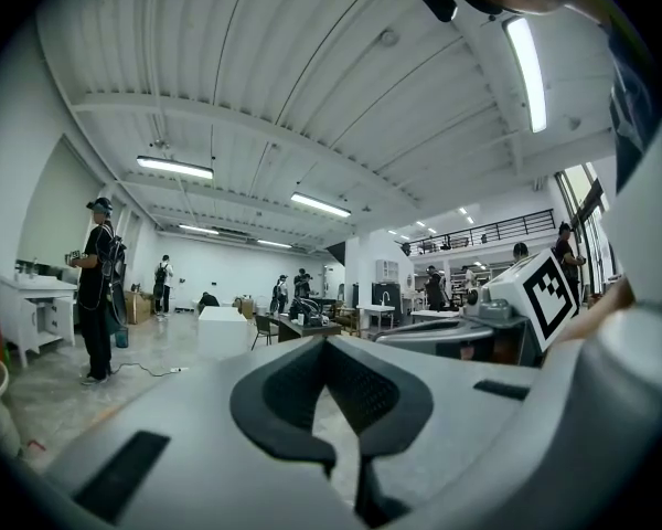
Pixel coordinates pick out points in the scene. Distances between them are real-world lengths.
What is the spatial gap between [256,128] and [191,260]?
14.868 ft

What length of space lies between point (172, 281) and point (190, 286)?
0.60 metres

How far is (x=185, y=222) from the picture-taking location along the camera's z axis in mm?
3681

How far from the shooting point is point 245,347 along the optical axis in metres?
2.32

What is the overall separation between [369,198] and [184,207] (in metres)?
4.50

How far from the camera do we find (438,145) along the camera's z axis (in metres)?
1.62

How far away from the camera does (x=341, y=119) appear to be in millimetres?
1454

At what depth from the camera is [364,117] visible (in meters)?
1.40

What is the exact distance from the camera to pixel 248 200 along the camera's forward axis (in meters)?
3.07

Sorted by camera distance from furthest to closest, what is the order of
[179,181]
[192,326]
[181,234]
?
[181,234], [192,326], [179,181]

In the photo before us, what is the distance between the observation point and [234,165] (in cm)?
210.7

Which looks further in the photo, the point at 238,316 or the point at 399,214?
the point at 399,214

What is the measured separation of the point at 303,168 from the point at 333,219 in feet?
6.67

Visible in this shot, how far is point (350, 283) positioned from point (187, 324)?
14.751 feet

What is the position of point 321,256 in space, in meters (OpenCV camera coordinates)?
(-0.311, -0.274, 5.511)

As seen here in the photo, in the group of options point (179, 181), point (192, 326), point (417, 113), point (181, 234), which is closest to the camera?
point (417, 113)

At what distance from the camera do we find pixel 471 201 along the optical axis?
2411 millimetres

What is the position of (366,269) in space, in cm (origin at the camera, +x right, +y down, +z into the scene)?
(94.5, 13.4, 434.9)

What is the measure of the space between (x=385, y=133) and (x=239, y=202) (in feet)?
9.35

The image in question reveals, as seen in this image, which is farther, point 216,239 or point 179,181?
point 216,239

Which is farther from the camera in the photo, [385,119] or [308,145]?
[308,145]

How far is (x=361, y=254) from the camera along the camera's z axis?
4386 mm

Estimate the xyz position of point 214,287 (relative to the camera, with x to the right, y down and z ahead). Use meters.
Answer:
(-3.459, 0.701, 4.347)
